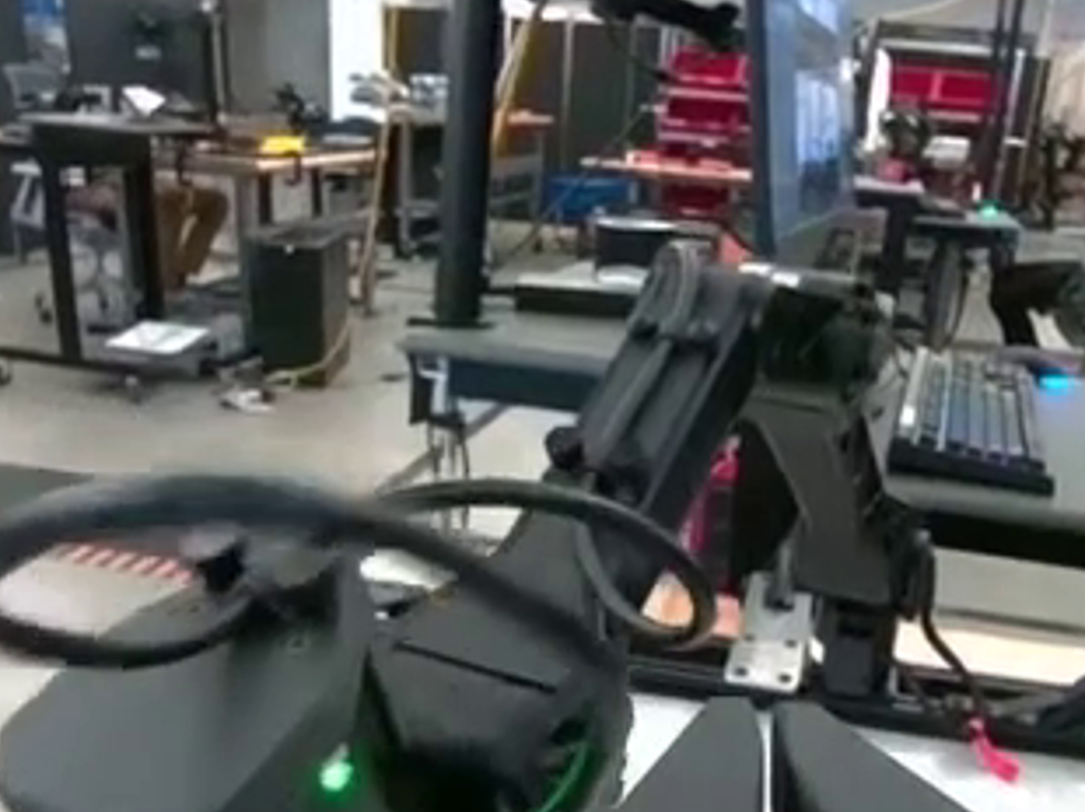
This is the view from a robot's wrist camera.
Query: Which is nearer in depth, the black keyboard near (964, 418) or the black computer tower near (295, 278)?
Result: the black keyboard
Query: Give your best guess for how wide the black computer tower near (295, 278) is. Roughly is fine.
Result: about 37 centimetres
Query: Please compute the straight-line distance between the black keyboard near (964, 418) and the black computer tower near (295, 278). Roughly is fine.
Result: about 360 centimetres
